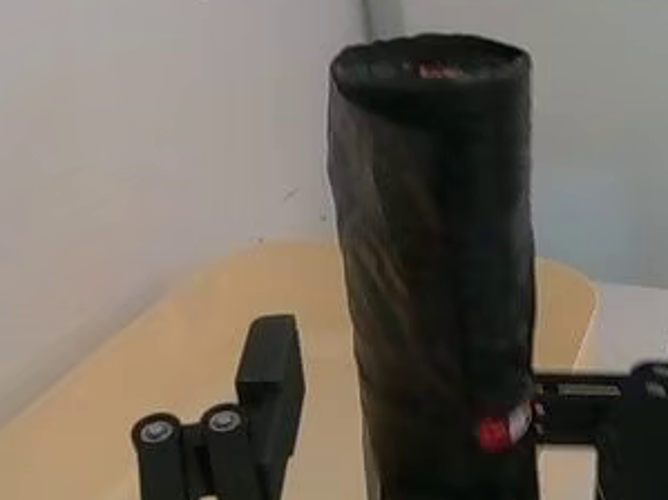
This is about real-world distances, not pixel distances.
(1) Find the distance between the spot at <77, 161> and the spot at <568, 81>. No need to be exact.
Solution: About 18 in.
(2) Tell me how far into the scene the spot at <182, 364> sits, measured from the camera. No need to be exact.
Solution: Its depth is about 24 in.
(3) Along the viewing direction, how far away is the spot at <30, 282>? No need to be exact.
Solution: Looks like 21 in.
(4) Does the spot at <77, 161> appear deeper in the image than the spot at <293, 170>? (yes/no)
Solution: no
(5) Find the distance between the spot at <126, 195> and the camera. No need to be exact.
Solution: The depth is 23 in.
